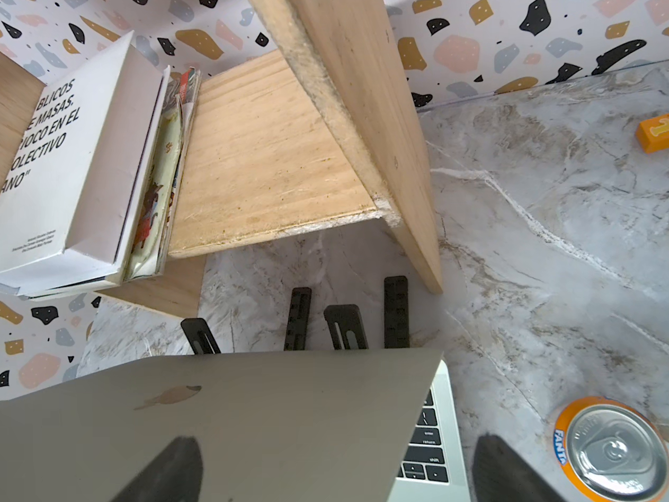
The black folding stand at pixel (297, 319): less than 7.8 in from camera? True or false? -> false
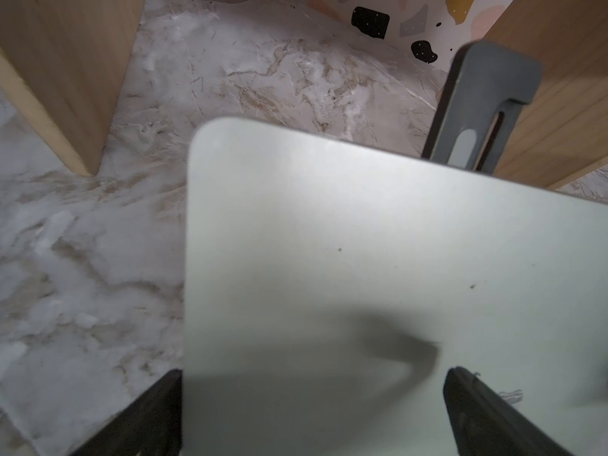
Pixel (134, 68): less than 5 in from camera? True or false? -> false
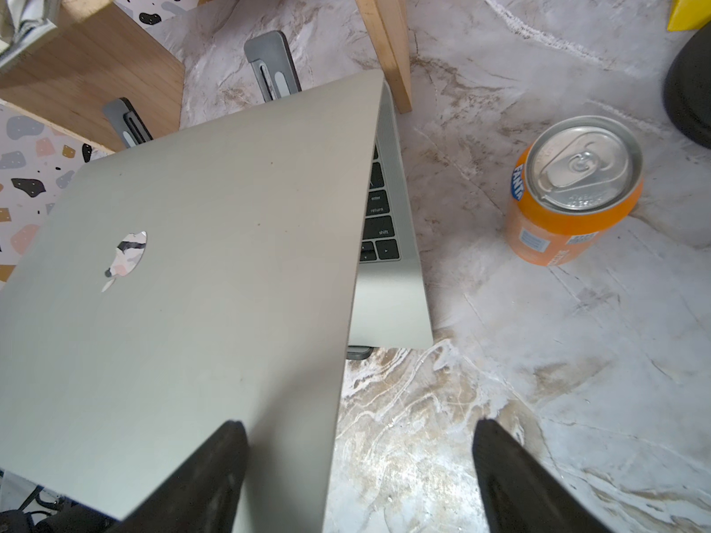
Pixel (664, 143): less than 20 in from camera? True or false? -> true
